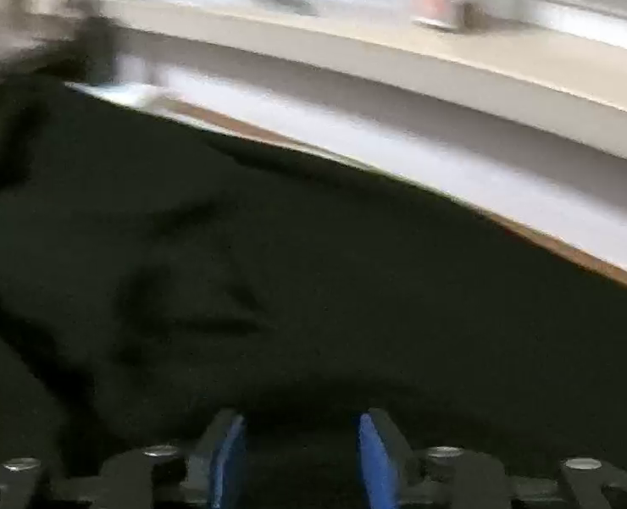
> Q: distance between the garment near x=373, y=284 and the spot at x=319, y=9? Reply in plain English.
The vector from the garment near x=373, y=284 to the spot at x=319, y=9 has a length of 23.8 cm.
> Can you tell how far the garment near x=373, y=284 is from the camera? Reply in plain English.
Seen from the camera, the garment near x=373, y=284 lies at a depth of 33.7 cm.
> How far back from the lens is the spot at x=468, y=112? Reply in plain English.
In this image, the depth of the spot at x=468, y=112 is roughly 40.2 cm.
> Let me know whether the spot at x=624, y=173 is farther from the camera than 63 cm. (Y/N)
N
